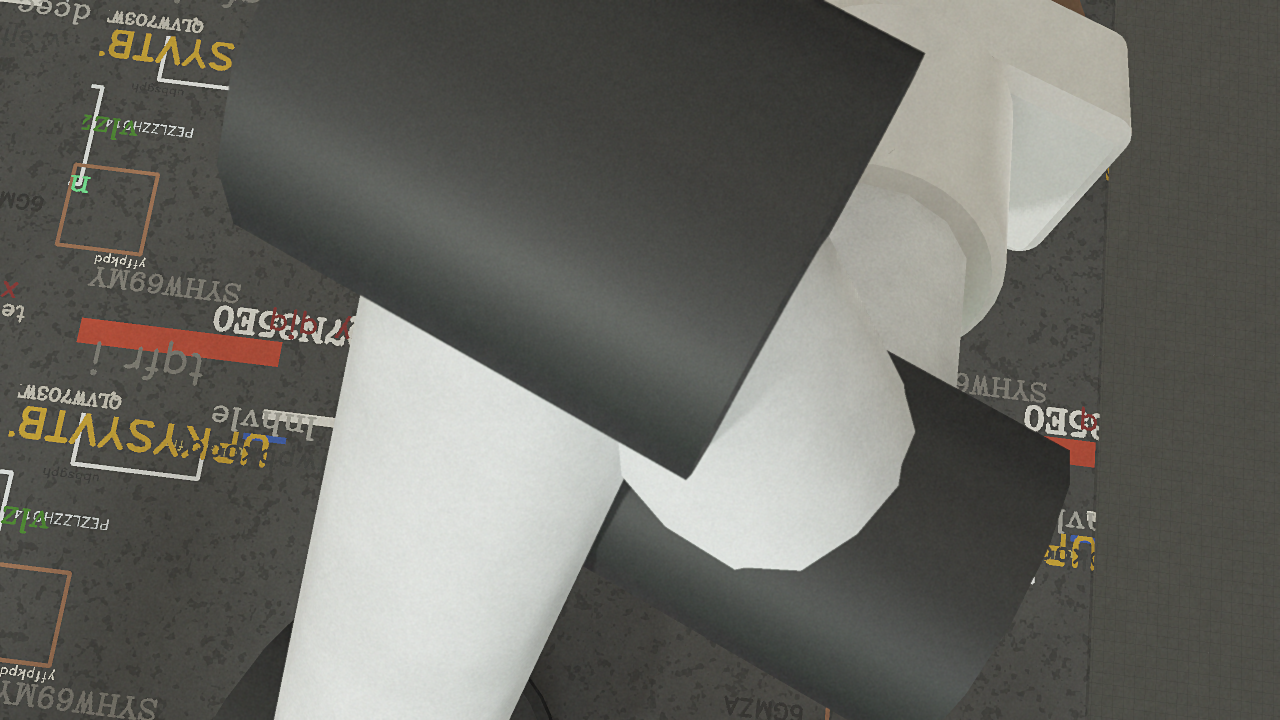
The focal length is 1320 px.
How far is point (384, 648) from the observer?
9.69 inches

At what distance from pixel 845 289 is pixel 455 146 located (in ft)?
0.26

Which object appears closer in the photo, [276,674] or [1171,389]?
[276,674]

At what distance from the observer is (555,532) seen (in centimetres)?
22.2

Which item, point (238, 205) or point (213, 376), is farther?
point (213, 376)

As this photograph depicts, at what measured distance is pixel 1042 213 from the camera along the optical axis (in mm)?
367

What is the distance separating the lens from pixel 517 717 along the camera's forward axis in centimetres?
48.9

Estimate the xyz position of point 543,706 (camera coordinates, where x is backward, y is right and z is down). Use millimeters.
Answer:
(-494, -36, 129)

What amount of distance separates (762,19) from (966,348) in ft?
1.38

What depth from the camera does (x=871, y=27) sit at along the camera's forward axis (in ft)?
0.59

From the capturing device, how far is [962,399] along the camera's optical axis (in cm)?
25.4

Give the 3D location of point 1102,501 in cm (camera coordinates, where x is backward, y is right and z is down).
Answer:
(-149.5, 52.2, 16.0)

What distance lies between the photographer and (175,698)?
521 millimetres

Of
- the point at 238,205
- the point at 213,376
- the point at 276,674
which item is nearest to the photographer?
the point at 238,205

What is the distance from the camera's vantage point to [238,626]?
52.9 cm

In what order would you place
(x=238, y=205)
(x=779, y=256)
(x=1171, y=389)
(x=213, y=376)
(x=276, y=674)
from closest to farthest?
(x=779, y=256) < (x=238, y=205) < (x=276, y=674) < (x=213, y=376) < (x=1171, y=389)

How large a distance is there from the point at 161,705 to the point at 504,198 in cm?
42.9

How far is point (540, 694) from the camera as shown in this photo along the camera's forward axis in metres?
0.51

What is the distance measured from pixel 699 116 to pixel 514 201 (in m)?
0.02

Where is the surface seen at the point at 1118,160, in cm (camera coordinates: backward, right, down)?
(-159.3, 57.6, -24.0)

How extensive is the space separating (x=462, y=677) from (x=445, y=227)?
117mm

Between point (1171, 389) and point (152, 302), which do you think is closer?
point (152, 302)

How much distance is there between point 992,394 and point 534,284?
0.43 meters
